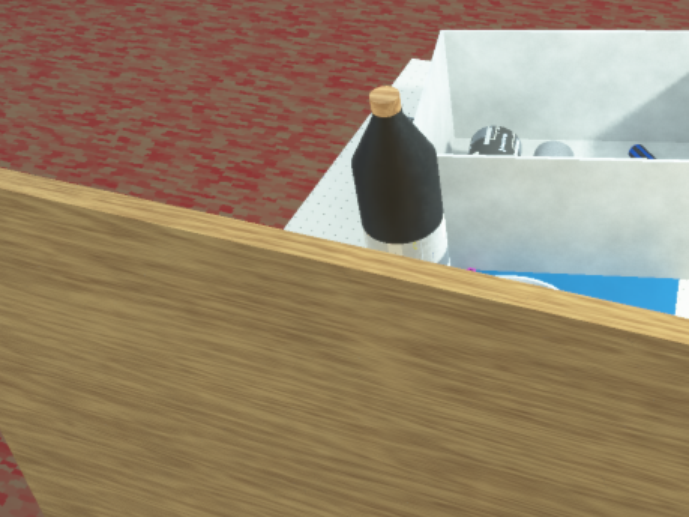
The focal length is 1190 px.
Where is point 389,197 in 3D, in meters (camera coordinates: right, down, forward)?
(0.045, -0.061, 1.191)

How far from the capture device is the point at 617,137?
154.9 centimetres

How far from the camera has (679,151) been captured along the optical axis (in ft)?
4.984

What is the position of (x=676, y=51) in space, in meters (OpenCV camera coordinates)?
(0.408, -0.254, 1.443)

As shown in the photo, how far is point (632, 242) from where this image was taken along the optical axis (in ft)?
4.367

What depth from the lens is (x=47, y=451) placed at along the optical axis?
3.667 feet

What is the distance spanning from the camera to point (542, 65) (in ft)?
4.919

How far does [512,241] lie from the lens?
136.9 cm

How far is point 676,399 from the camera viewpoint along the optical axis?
693mm

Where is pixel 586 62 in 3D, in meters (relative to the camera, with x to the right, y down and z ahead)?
(0.304, -0.246, 1.482)

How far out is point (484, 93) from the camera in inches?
60.99

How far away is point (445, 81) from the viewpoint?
152.4 cm

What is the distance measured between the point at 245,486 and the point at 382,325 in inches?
11.22
